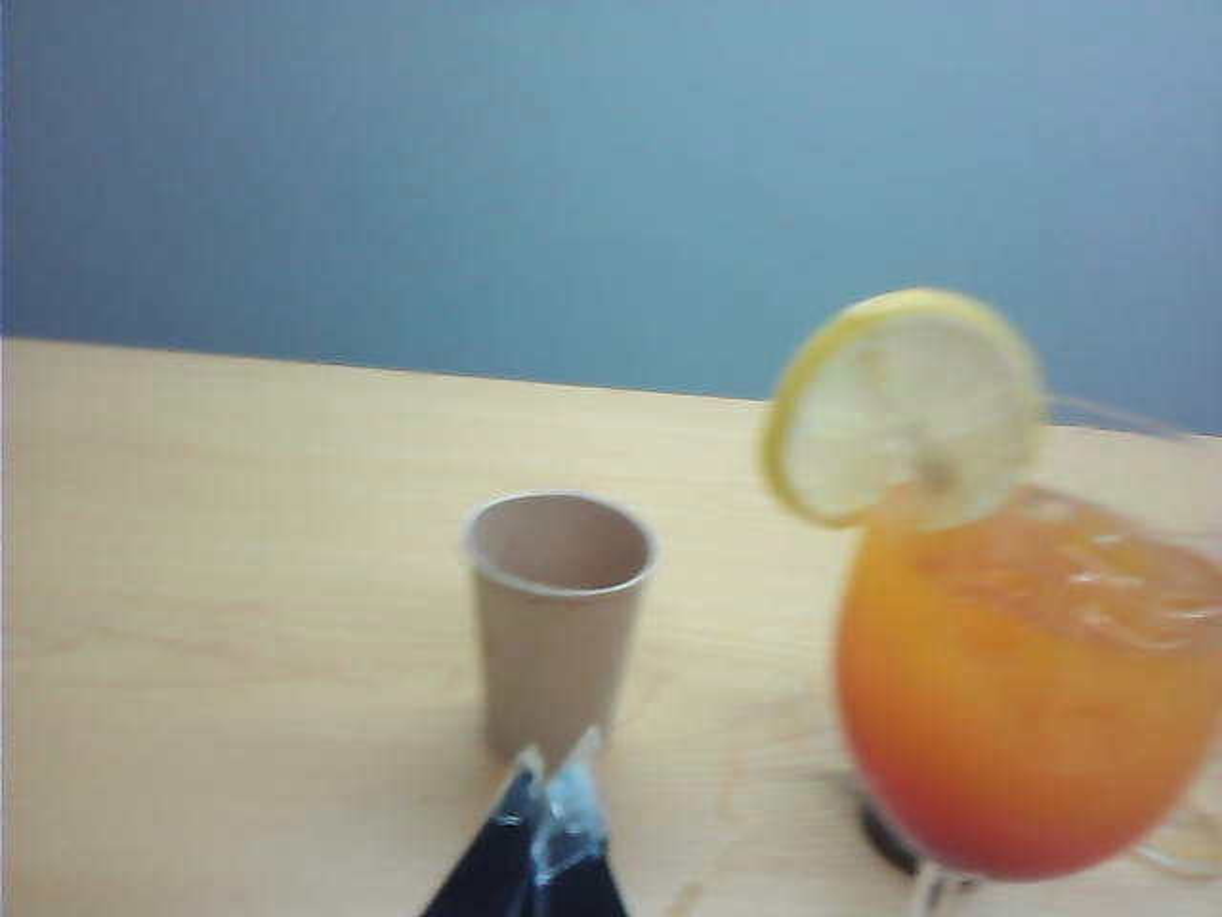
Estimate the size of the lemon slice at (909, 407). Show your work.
Physical span ≈ 5.4 cm
Edges: (773, 403), (1040, 412)
Span in the image = √((1040 − 773)² + (412 − 403)²) = 267 px
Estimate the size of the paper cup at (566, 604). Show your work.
Physical span ≈ 9.6 cm
Edges: (553, 491), (582, 732)
Span in the image = √((582 − 553)² + (732 − 491)²) = 243 px
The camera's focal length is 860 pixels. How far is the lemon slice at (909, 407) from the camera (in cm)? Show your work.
Depth = focal length × physical span ÷ span in the image = 860 × 5.4 ÷ 267 = 17.4 cm
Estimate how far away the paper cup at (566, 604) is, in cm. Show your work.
Depth = focal length × physical span ÷ span in the image = 860 × 9.6 ÷ 243 = 34.0 cm
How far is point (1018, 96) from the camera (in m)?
0.639
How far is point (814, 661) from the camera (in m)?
0.423
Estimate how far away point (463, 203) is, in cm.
66.8
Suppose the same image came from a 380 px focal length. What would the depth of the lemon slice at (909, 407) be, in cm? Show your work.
Depth = focal length × physical span ÷ span in the image = 380 × 5.4 ÷ 267 = 7.7 cm
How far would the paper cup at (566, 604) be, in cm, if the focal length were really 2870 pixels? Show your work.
Depth = focal length × physical span ÷ span in the image = 2870 × 9.6 ÷ 243 = 113.4 cm
